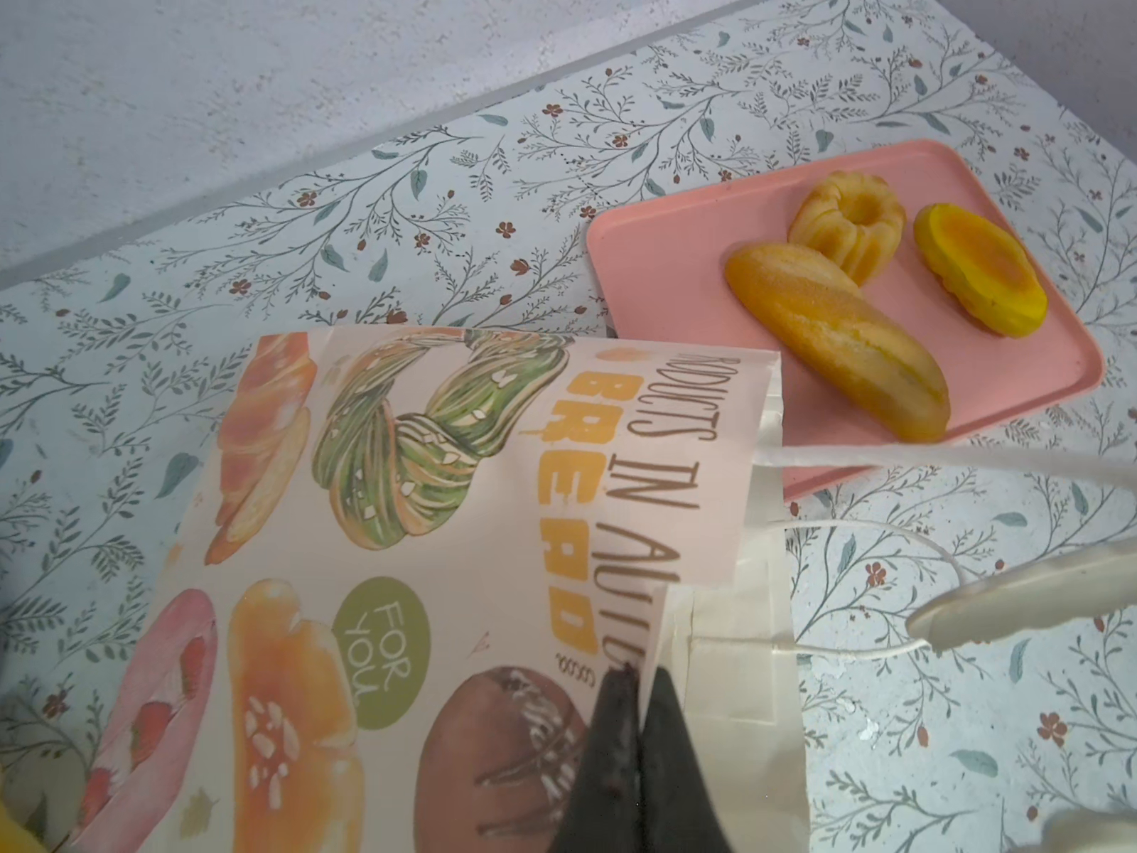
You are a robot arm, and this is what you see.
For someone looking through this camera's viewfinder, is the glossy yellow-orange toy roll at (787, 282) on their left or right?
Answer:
right
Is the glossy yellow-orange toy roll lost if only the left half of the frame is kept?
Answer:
yes
